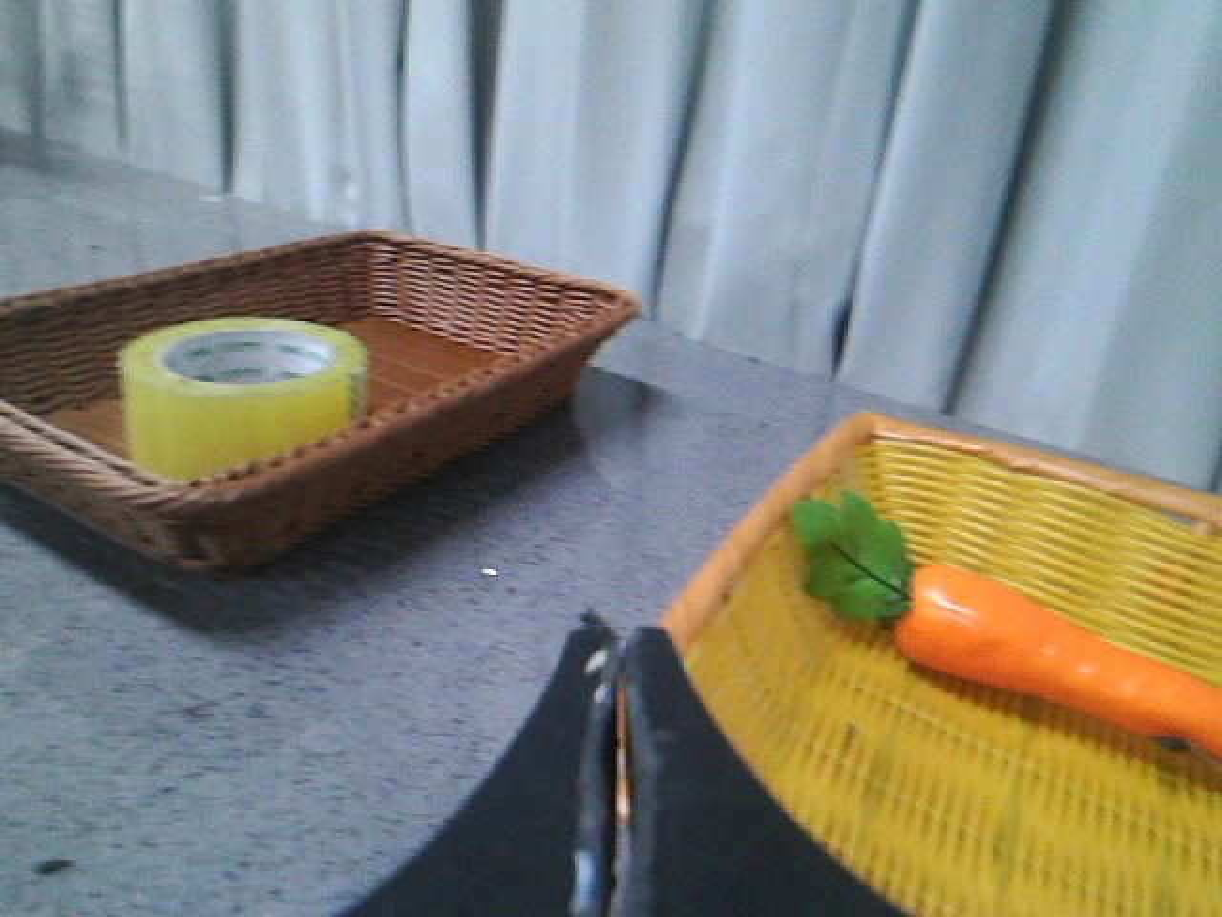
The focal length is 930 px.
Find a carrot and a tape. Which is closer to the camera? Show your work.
Carrot: pixel (965, 625), depth ≈ 34.9 cm
Tape: pixel (222, 392), depth ≈ 40.6 cm
Depths: 34.9 < 40.6
Closer: carrot
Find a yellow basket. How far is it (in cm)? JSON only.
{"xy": [974, 801], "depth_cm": 31.0}
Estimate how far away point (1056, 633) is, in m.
0.34
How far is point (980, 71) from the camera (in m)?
0.55
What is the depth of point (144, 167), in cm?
105.7
